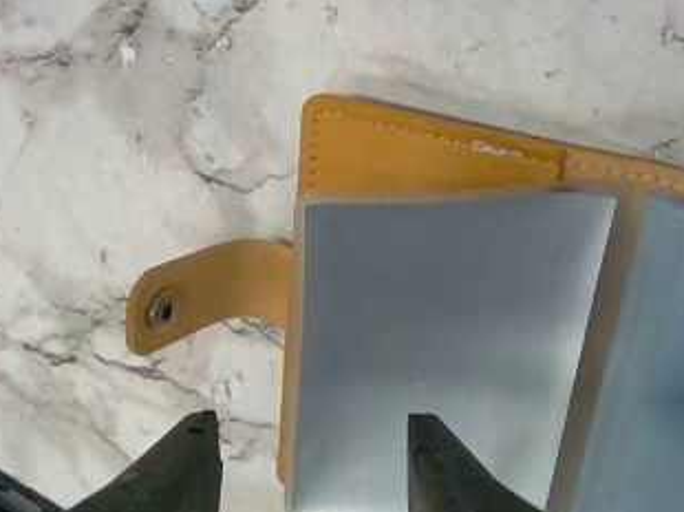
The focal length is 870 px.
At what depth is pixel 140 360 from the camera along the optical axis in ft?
0.892

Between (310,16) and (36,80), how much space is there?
106 millimetres

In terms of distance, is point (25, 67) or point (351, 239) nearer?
point (351, 239)

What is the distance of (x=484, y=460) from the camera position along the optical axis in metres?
0.189

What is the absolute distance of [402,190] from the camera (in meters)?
0.186

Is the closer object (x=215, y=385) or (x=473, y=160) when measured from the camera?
(x=473, y=160)

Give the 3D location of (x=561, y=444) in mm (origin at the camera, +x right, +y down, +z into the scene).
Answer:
(47, 40, 181)

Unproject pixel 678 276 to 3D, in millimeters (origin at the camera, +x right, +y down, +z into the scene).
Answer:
(60, 4, 154)

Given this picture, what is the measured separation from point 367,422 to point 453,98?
7.1 centimetres

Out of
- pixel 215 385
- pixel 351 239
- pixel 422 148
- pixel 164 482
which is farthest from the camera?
pixel 215 385

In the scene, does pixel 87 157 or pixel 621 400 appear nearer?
pixel 621 400

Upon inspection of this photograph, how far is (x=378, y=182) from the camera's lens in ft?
0.619

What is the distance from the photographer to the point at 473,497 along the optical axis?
0.101 meters

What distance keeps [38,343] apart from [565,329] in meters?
0.200

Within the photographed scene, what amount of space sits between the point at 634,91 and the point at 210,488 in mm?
103

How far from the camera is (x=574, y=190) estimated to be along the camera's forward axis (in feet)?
0.536

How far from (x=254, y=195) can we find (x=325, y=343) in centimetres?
6.4

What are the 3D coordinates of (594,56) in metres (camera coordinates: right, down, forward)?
(0.047, -0.037, 0.163)

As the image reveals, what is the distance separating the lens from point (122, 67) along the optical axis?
0.238m

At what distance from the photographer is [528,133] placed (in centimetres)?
17.4

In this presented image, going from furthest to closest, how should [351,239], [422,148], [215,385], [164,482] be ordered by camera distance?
1. [215,385]
2. [422,148]
3. [351,239]
4. [164,482]

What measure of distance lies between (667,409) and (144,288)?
0.370 feet

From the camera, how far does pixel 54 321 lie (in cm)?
29.2
